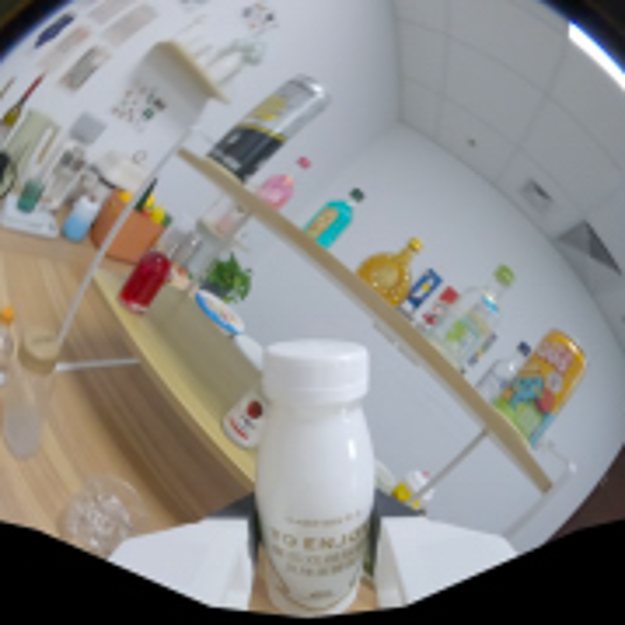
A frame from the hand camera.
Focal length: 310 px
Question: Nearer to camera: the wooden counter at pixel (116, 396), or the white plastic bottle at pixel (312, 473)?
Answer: the white plastic bottle

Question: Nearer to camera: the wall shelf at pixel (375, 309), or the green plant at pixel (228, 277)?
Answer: the wall shelf

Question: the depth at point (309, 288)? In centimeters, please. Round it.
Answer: 214 cm

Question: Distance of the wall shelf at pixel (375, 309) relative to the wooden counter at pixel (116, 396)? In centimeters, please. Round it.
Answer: 39 cm

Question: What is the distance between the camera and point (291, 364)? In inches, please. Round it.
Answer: 3 in

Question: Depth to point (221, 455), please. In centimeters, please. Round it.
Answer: 22 cm

